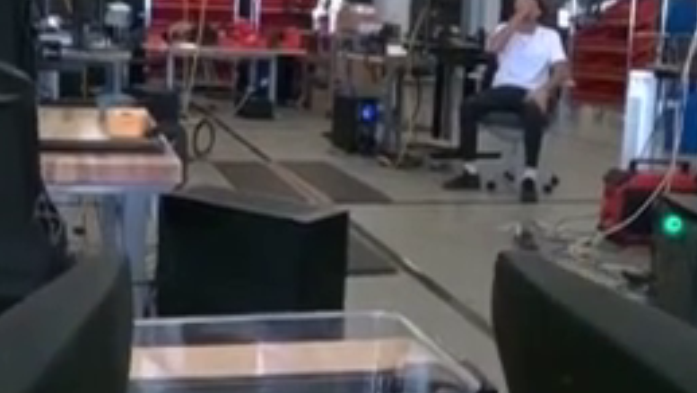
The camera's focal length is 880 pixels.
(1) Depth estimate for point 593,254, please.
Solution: Roughly 4.15 metres.
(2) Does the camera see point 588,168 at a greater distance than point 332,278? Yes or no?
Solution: yes
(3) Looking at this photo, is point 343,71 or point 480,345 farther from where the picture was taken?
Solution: Point 343,71, by depth.
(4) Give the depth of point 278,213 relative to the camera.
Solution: About 2.55 metres from the camera.
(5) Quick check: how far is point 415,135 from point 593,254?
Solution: About 1.75 metres, straight-line.
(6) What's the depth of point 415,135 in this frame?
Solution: About 5.62 metres.
